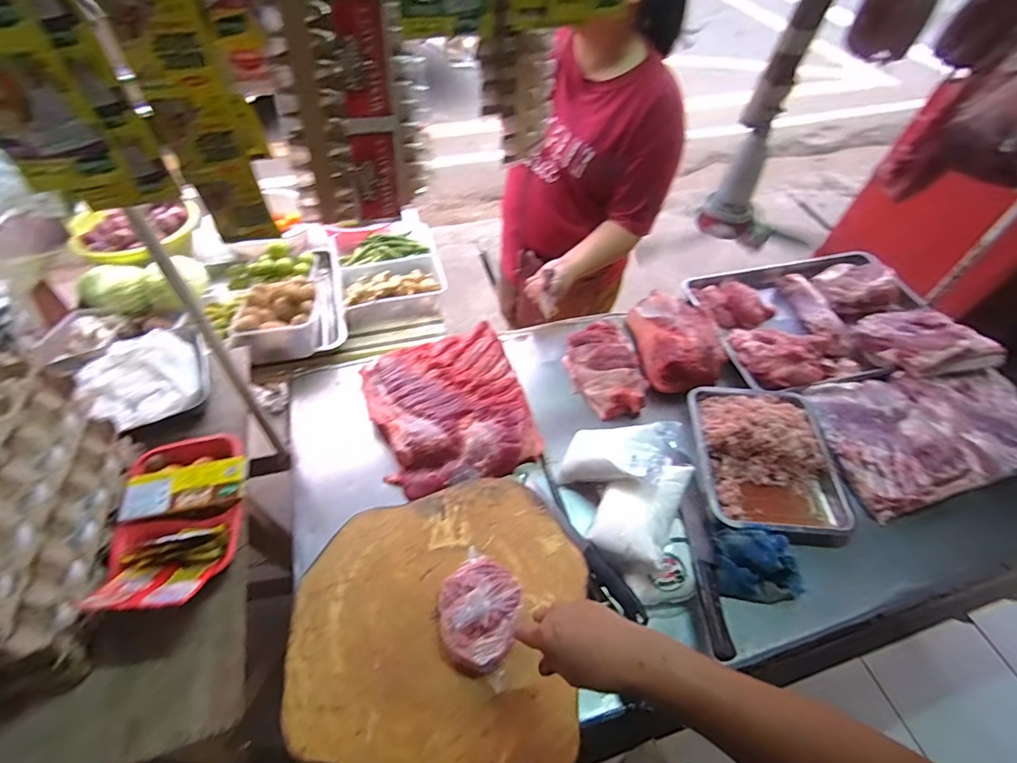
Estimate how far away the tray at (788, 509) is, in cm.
90.7
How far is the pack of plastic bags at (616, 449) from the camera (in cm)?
83.5
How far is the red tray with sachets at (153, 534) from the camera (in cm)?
61.2
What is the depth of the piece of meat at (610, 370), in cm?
103.7
